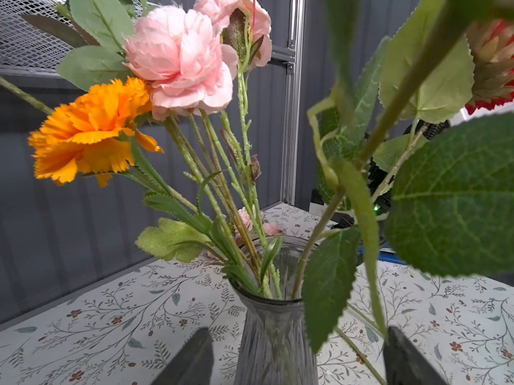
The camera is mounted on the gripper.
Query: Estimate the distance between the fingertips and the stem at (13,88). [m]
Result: 0.23 m
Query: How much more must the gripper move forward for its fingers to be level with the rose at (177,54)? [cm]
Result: 12 cm
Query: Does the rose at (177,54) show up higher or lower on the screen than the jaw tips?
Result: higher
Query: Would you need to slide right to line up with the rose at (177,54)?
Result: no
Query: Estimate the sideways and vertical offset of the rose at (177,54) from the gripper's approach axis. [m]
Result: left by 0.07 m; up by 0.08 m
